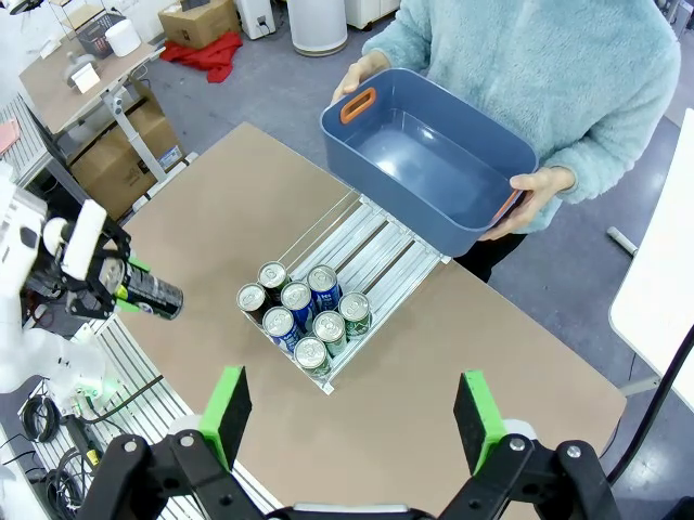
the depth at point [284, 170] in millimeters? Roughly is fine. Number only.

941

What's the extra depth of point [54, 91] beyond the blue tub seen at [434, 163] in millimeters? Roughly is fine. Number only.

719

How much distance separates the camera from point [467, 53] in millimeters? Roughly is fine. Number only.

580

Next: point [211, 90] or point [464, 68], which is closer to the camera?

point [464, 68]

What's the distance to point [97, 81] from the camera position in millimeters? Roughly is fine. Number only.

1335

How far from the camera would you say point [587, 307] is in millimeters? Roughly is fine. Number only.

1670

